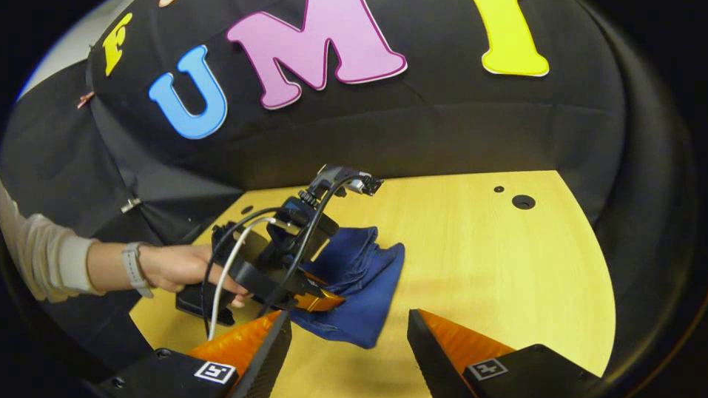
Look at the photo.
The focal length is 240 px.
Q1. How far into the scene is the spot at pixel (199, 147), counting from the camera?
A) 1.395 meters
B) 0.722 meters
A1. B

Q2. How far into the scene is the folded jeans seen at (358, 286), counting from the camera?
A) 0.164 meters
B) 0.385 meters
C) 0.107 meters
D) 0.251 meters
A2. B

Q3. How far into the scene is the spot at pixel (189, 140), counting from the camera?
A) 0.699 meters
B) 0.152 meters
C) 0.326 meters
A3. A

